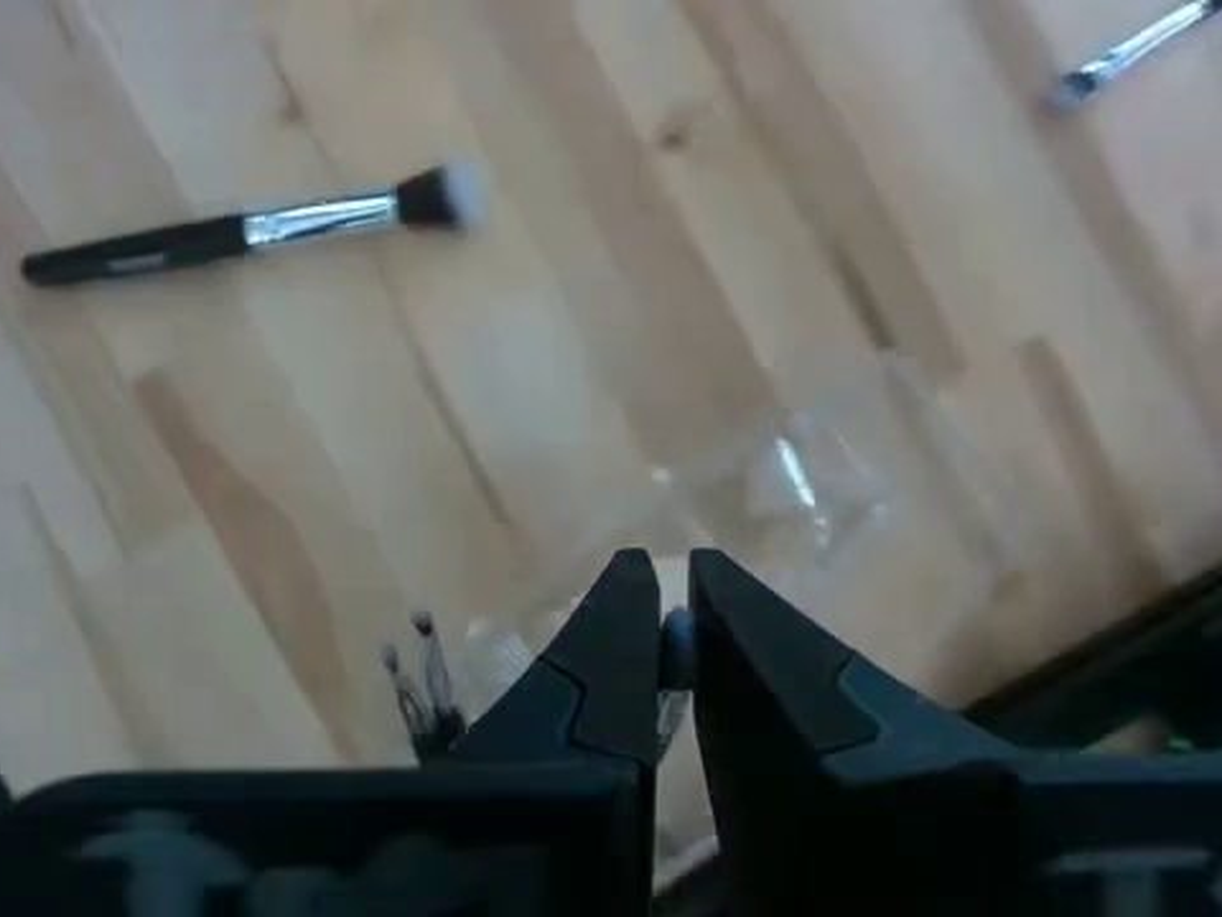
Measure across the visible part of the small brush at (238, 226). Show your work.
True size ≈ 13.7 cm
Edge pixels: (29, 255), (481, 194)
Size in the image = √((481 - 29)² + (255 - 194)²) = 456 px
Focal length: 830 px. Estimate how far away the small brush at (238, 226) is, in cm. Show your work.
Depth = focal length × true size / size in the image = 830 × 13.7 / 456 = 24.9 cm
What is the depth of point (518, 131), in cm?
26.2
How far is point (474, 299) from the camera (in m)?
0.263
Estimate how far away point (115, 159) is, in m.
0.257
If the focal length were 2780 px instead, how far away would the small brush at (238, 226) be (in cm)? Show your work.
Depth = focal length × true size / size in the image = 2780 × 13.7 / 456 = 83.5 cm
